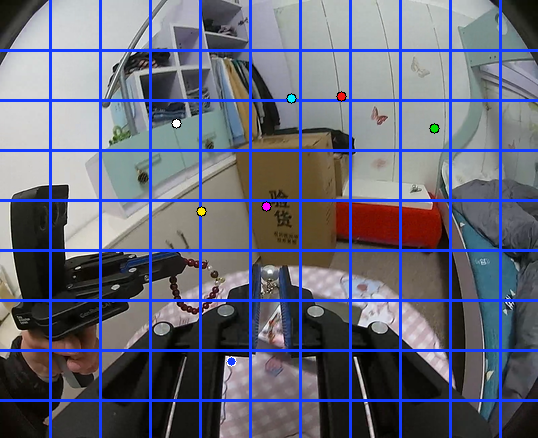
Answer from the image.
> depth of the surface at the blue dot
Depth: 265 millimetres.
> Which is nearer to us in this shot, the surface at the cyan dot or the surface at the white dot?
Pretty sure it's the surface at the white dot.
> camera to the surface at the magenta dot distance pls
Around 1119 millimetres.
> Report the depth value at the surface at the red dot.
Somewhere near 1204 millimetres.
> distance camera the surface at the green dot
Somewhere near 976 millimetres.
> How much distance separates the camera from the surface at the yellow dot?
It's roughly 918 millimetres from the lens.
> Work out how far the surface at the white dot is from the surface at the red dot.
approx 1098 millimetres
